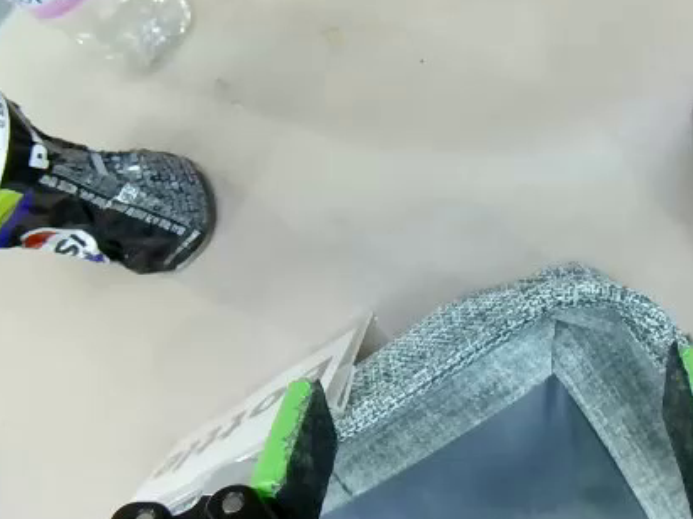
- camera depth of the dented black can located at (61,199): 7.9 inches.
- dist the point at (574,283) to the point at (626,113): 3.9 inches.
- the point at (574,283) range from camera: 6.4 inches.
- the point at (614,133) camera distance: 8.8 inches.
- distance camera to the point at (49,312): 12.5 inches.
